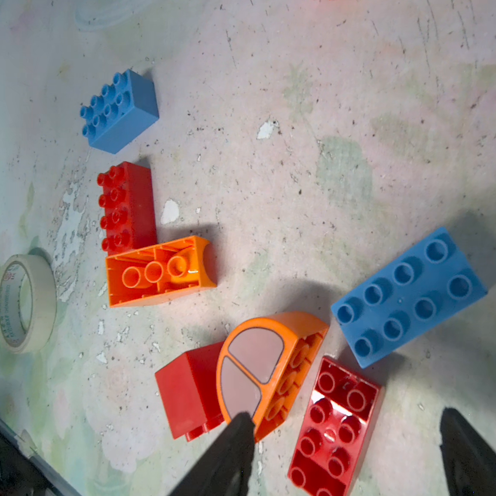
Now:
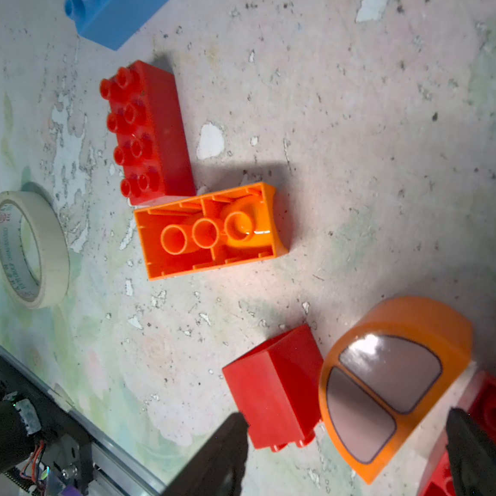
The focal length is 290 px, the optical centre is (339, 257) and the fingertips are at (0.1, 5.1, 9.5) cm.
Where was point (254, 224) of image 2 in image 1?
[188, 264]
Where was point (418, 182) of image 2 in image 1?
[293, 232]
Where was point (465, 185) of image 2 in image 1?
[318, 232]
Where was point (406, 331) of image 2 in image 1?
[264, 322]
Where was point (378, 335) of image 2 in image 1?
[249, 328]
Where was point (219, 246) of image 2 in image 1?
[163, 281]
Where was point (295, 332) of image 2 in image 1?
[214, 345]
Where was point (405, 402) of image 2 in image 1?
[265, 375]
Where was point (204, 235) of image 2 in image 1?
[153, 273]
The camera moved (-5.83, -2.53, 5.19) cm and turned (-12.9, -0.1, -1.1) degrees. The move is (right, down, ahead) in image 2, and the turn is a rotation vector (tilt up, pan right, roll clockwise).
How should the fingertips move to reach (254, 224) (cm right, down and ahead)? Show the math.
Match in image 1: (188, 264)
Lens distortion: small
Corrected for the turn = (188, 264) rotated by (12.9, 0.1, 1.1) degrees = (186, 195)
Shift in x = 186 − 254 = -68 px
Pixels from centre = 186 − 339 = -153 px
Depth = (focal length × move right − pixels from centre × move ahead) ÷ shift = (290 × (-5.83) − (-153) × 5.19) ÷ (-68) = (-1690.7 − (-794.07)) ÷ (-68) = -896.63 ÷ (-68) = 13.2 cm
Right of the camera = (x − centre x) × depth ÷ focal length = (254 − 339) × 13.2 ÷ 290 = -3.9 cm
Down from the camera = (y − centre y) × depth ÷ focal length = (224 − 257) × 13.2 ÷ 290 = -1.5 cm
From the fingertips = (right, down, depth) − fingertips = (-3.9, -1.5, 13.2) − (0.1, 5.1, 9.5) = (-4.0, -6.6, 3.7) cm
Would the fingertips close on that exact spot? no
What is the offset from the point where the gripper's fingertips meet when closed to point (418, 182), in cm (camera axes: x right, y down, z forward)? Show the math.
Match in image 1: (293, 232)
Lens distortion: small
Corrected for the turn = (293, 232) rotated by (12.9, 0.1, 1.1) degrees = (293, 163)
Shift in x = 293 − 418 = -125 px
Pixels from centre = 293 − 339 = -46 px
Depth = (focal length × move right − pixels from centre × move ahead) ÷ shift = (290 × (-5.83) − (-46) × 5.19) ÷ (-125) = (-1690.7 − (-238.74)) ÷ (-125) = -1451.96 ÷ (-125) = 11.6 cm
Right of the camera ≈ 3.2 cm
Down from the camera ≈ -2.8 cm
From the fingertips = (right, down, depth) − fingertips = (3.2, -2.8, 11.6) − (0.1, 5.1, 9.5) = (3.1, -7.9, 2.1) cm
Would the fingertips close on that exact spot? no
